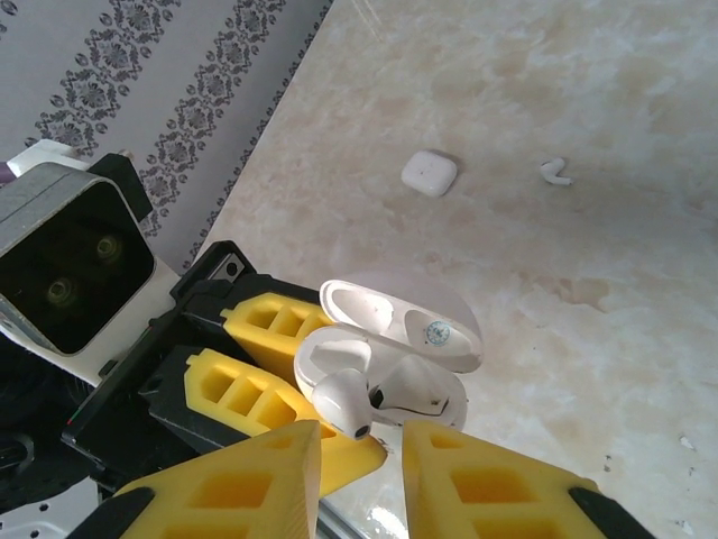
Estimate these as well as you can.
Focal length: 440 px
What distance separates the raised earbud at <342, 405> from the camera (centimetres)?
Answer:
10.4 cm
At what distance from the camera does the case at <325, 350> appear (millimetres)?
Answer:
125 mm
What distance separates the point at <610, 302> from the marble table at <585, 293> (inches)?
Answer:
0.8 in
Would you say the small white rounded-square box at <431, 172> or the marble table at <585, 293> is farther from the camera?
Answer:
the small white rounded-square box
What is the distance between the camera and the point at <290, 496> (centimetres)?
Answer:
6.2 cm
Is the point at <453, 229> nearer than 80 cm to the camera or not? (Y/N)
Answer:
Y
